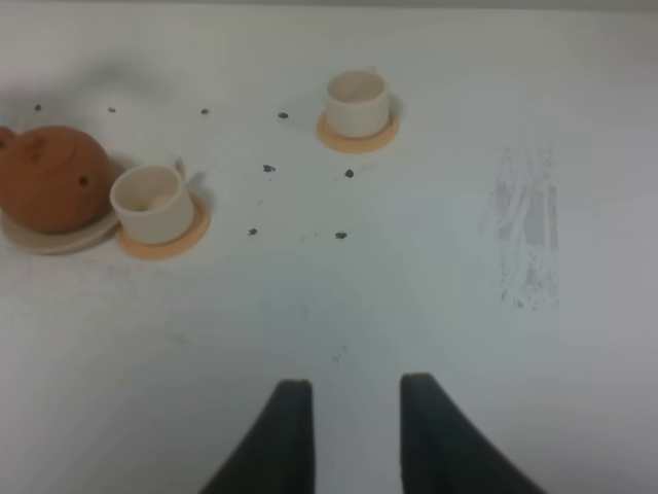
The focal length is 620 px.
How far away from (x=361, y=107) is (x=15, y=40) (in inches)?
15.43

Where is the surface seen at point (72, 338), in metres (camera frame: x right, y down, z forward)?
(-0.152, 0.052, 0.374)

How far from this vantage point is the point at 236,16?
63.8 cm

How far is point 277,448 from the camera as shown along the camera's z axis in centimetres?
10.1

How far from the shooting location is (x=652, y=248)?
39.0 centimetres

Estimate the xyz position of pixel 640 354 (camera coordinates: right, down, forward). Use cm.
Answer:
(16.9, 5.6, 33.9)

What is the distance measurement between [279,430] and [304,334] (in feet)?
0.868

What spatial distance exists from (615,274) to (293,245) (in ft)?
0.658

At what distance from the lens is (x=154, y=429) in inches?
12.95

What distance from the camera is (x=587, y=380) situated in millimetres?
330

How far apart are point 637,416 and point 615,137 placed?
0.234 m

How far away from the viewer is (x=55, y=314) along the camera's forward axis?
0.388m

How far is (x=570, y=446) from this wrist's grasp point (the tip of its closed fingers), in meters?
0.228

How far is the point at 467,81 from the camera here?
53.0 centimetres

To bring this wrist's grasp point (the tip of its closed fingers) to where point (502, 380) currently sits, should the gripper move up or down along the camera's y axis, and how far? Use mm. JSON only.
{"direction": "down", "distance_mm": 39}

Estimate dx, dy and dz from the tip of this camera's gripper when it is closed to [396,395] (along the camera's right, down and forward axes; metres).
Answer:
(0.032, 0.046, 0.212)

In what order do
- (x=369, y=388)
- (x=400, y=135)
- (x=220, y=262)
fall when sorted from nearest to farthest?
1. (x=369, y=388)
2. (x=220, y=262)
3. (x=400, y=135)

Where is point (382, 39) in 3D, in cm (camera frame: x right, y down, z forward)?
(5.3, -19.9, 58.7)

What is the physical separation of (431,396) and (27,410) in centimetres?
30.4

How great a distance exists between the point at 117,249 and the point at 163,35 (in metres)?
0.290

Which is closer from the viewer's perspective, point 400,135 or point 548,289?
point 548,289

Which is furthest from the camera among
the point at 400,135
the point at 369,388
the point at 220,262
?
the point at 400,135

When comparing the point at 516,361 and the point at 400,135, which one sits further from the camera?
the point at 400,135

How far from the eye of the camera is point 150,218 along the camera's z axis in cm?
39.6

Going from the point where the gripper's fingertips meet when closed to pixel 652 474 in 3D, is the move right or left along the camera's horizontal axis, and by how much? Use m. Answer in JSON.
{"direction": "right", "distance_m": 0.148}

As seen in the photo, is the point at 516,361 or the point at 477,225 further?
the point at 477,225

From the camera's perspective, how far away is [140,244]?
421 millimetres
